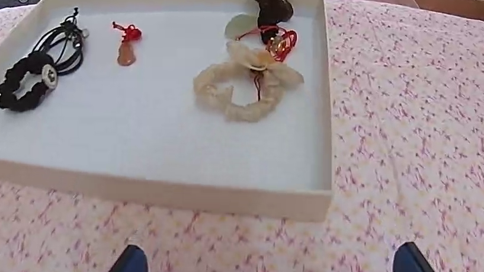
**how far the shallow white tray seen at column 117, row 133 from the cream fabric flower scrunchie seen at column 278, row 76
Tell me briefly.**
roughly 13.3cm

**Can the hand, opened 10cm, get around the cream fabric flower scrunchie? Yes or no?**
yes

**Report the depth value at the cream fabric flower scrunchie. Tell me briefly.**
Looks like 28.0cm.

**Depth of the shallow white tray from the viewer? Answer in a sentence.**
The camera is 26.7cm from the shallow white tray.

